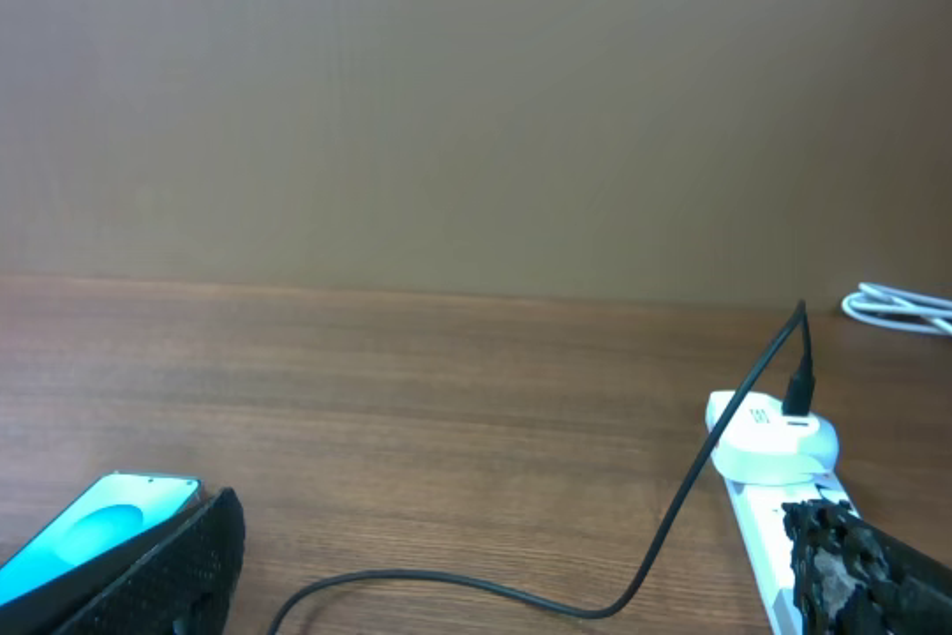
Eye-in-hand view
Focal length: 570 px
Should the end effector go left or right so it's aligned with the phone?
left
Determine the axial distance between the fingertips and the phone. In cm, please. Number only.
18.8
